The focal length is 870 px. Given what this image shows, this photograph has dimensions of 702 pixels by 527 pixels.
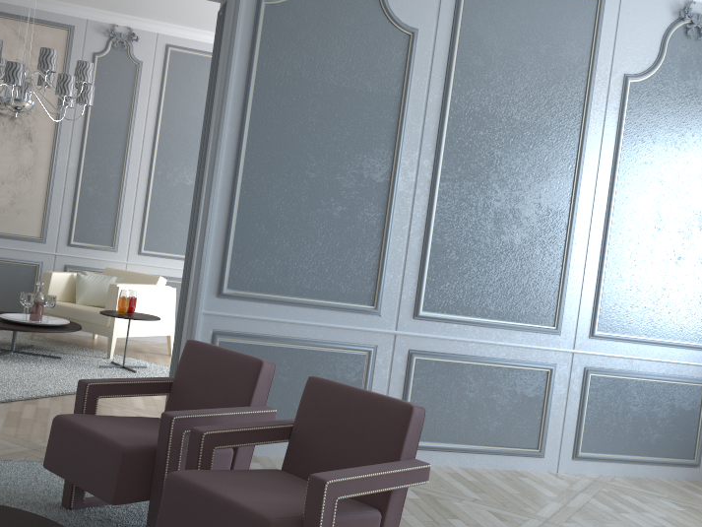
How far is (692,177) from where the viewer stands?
4876 mm

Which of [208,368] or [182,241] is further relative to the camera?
[182,241]

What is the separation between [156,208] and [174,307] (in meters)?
1.06

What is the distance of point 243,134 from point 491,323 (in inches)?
63.1

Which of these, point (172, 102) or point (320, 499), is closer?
point (320, 499)

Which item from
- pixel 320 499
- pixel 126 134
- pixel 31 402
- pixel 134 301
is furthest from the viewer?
pixel 126 134

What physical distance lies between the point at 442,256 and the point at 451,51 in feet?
3.41

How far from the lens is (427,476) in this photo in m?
2.56

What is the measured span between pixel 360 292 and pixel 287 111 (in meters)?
0.95

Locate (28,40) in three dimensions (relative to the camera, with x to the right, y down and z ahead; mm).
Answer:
(-2678, -1845, 7185)

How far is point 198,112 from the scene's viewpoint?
25.0 feet

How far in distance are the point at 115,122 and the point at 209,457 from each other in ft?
17.7

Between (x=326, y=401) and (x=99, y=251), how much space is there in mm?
5153

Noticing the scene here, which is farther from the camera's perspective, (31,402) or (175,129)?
(175,129)

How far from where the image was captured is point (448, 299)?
4.48 m

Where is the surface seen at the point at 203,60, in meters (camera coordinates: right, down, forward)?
(-1.30, -1.78, 7.62)

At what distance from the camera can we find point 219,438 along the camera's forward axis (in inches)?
103

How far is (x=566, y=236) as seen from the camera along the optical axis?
15.3 feet

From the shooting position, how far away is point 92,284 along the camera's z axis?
6874 mm

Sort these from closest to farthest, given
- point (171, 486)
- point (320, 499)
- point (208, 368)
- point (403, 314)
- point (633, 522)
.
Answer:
1. point (320, 499)
2. point (171, 486)
3. point (208, 368)
4. point (633, 522)
5. point (403, 314)

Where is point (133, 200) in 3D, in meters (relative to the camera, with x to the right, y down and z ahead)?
(-1.88, -0.54, 7.52)

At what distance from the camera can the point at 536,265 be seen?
4617 millimetres

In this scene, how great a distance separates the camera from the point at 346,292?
14.2 ft
